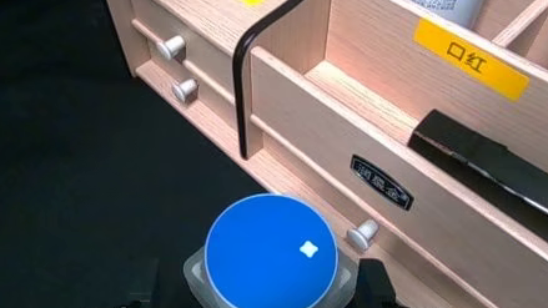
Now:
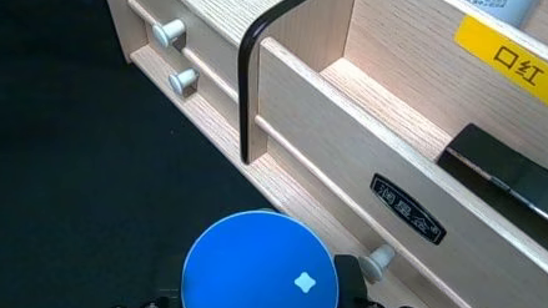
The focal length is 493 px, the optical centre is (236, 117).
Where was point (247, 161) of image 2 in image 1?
[246, 157]
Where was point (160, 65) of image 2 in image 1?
[163, 77]
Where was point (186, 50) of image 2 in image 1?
[186, 62]
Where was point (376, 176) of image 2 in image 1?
[354, 157]
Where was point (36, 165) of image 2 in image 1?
[58, 172]
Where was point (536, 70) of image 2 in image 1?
[480, 60]
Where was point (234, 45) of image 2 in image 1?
[228, 55]
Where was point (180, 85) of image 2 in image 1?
[182, 93]
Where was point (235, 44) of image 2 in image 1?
[229, 54]
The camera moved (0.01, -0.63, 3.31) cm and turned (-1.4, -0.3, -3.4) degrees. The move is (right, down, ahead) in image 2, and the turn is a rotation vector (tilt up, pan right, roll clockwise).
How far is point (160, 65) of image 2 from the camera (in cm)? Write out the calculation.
Match in image 1: (163, 77)
Lens distortion: small
Corrected for the turn = (163, 77) rotated by (1.4, 0.3, 3.4) degrees = (168, 61)
Shift in x = 168 - 160 = 8 px, too small to triangulate
Depth by eye ≈ 29.7 cm
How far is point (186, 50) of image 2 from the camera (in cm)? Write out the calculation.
Match in image 1: (186, 62)
Lens distortion: small
Corrected for the turn = (186, 62) rotated by (1.4, 0.3, 3.4) degrees = (192, 47)
Shift in x = 192 - 186 = 6 px, too small to triangulate
Depth by eye ≈ 25.1 cm
